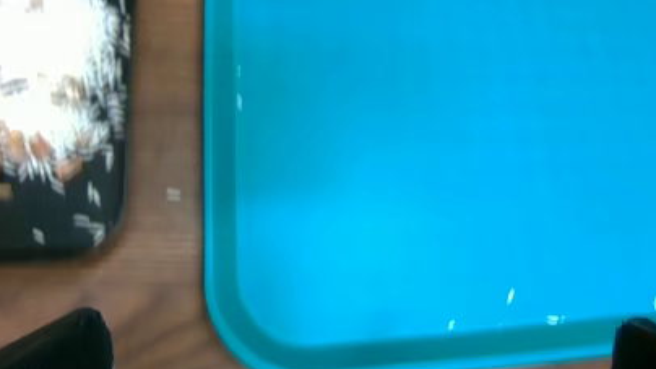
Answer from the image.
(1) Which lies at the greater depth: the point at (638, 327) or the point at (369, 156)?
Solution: the point at (369, 156)
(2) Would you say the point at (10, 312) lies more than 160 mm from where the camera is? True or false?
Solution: true
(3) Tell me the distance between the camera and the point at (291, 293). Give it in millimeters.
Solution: 253 mm
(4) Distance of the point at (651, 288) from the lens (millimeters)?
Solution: 280 mm
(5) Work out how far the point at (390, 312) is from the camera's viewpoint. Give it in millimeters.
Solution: 258 mm
